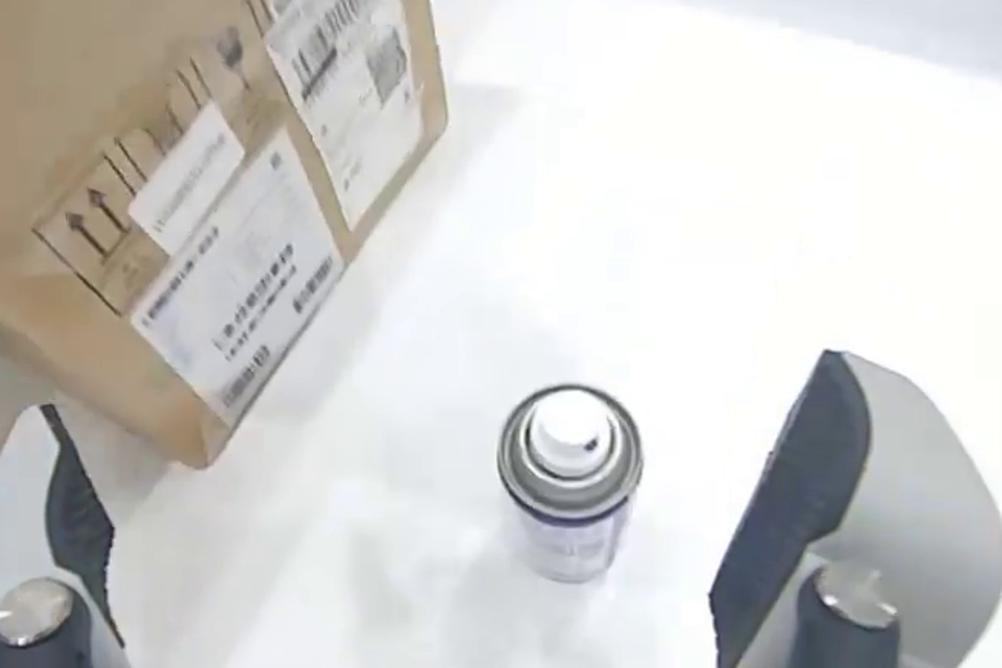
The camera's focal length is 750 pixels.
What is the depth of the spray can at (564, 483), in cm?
21.7
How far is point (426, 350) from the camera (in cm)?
35.5
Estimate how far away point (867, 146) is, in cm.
37.0
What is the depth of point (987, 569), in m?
0.079
